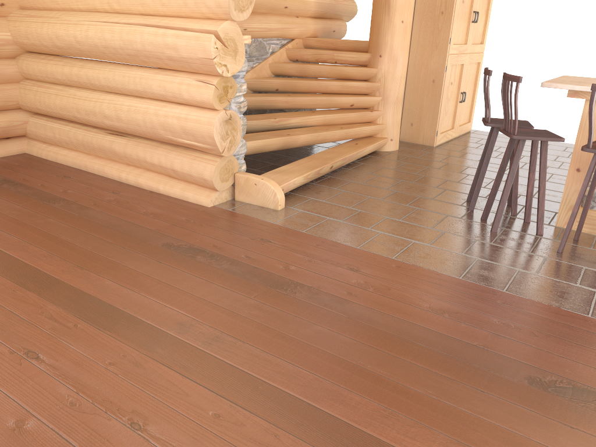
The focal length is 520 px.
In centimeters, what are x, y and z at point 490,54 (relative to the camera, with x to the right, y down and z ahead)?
(415, -365, 1113)

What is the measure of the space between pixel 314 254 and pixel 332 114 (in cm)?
319

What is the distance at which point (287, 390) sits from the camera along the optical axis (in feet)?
8.02

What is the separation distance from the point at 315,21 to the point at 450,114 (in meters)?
2.53

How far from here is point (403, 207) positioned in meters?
5.04

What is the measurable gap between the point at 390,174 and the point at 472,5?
3.37 m

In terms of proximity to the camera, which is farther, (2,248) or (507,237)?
(507,237)

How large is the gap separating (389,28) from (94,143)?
3.98 metres

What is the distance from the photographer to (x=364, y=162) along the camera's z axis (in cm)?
667

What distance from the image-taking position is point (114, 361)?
8.50ft

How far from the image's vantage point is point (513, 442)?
2.20 m

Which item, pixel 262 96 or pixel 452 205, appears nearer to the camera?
pixel 452 205

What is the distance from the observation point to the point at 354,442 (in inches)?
85.0

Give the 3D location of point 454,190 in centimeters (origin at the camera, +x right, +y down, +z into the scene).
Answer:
(172, -37, 568)

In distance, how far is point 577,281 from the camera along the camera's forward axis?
12.1ft

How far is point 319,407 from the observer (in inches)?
92.4

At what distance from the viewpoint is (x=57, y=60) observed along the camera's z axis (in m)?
5.65

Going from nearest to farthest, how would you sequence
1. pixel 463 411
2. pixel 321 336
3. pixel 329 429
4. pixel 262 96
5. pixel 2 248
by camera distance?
pixel 329 429 → pixel 463 411 → pixel 321 336 → pixel 2 248 → pixel 262 96

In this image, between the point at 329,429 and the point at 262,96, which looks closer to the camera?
the point at 329,429

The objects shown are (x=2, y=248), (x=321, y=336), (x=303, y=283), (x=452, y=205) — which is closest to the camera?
(x=321, y=336)

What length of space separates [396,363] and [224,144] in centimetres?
268

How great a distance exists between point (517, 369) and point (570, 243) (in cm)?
212

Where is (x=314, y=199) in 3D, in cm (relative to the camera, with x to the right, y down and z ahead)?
(16, -23, 513)
